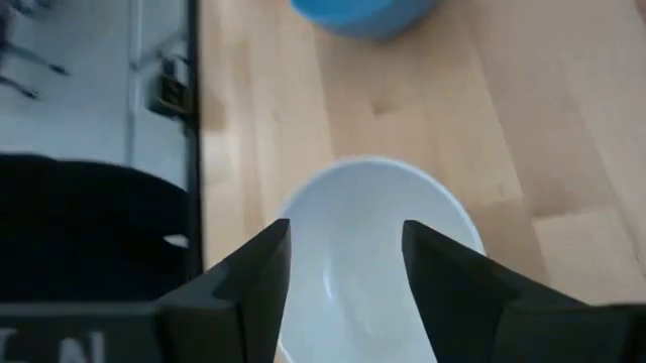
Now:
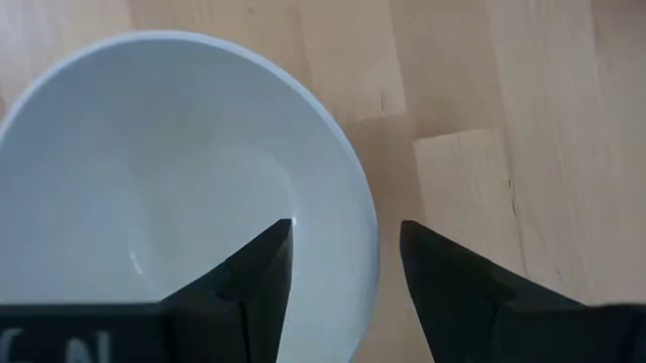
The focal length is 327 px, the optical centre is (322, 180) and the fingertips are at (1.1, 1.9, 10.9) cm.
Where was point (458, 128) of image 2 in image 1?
[572, 207]
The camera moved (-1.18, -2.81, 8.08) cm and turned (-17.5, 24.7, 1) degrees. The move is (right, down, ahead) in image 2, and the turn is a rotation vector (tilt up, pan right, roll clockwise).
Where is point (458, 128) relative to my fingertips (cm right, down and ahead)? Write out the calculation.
Same point in image 1: (572, 207)
Lens distortion: small
With the camera's turn undone = (572, 207) rotated by (17.5, -24.7, -1) degrees = (397, 106)
Parallax in x = 397 - 458 = -61 px
Pixels from centre = 397 - 322 = 75 px
Depth = (focal length * move right - pixels from centre * move ahead) / parallax = (327 * (-1.18) - 75 * 8.08) / (-61) = (-385.86 - 606) / (-61) = -991.86 / (-61) = 16.3 cm
Right of the camera = (x - centre x) * depth / focal length = (458 - 322) * 16.3 / 327 = 6.8 cm
Down from the camera = (y - centre y) * depth / focal length = (128 - 180) * 16.3 / 327 = -2.6 cm
Offset = (right, down, depth) - fingertips = (6.8, -2.6, 16.3) - (1.1, 1.9, 10.9) = (5.7, -4.5, 5.4) cm
Would closing now pinch that exact spot? no
